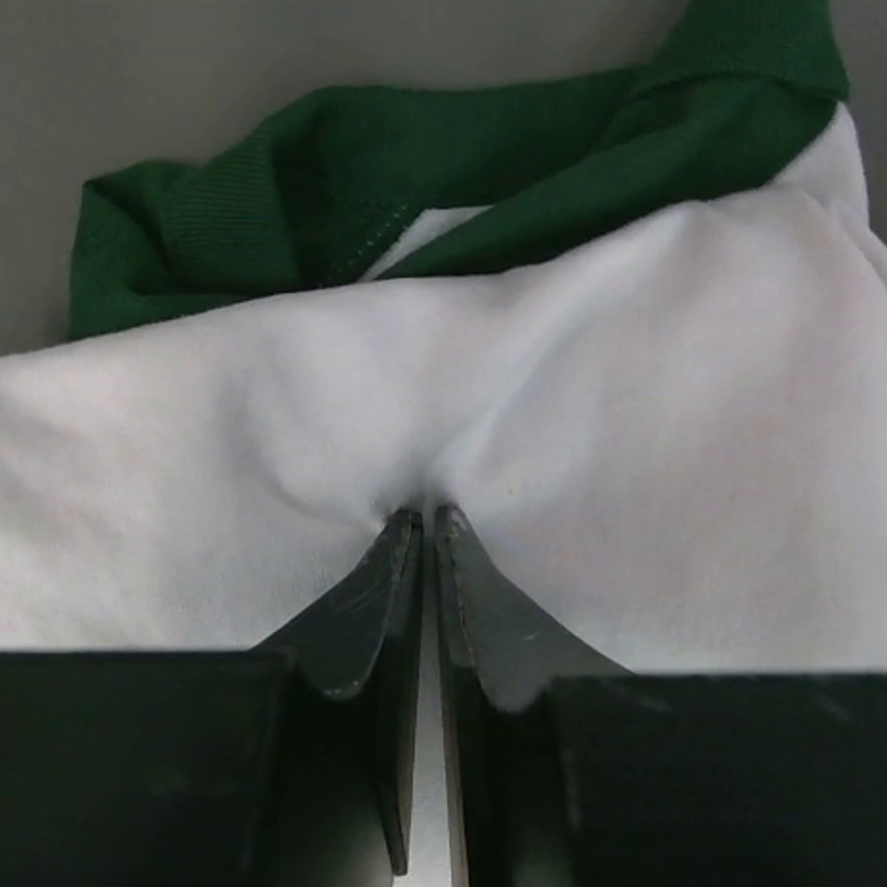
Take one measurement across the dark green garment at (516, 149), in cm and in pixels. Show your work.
Actual span ≈ 14.8 cm
Opposite edges: (72, 282), (838, 54)
Span in the image = sqrt((838 - 72)^2 + (282 - 54)^2) = 799 px
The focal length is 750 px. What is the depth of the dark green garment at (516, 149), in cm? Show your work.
Distance from the camera = focal length * actual span / span in the image = 750 * 14.8 / 799 = 13.9 cm
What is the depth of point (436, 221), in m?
0.14
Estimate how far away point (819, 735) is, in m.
0.03
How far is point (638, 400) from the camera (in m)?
0.13
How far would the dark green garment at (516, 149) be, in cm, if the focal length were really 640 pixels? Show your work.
Distance from the camera = focal length * actual span / span in the image = 640 * 14.8 / 799 = 11.9 cm
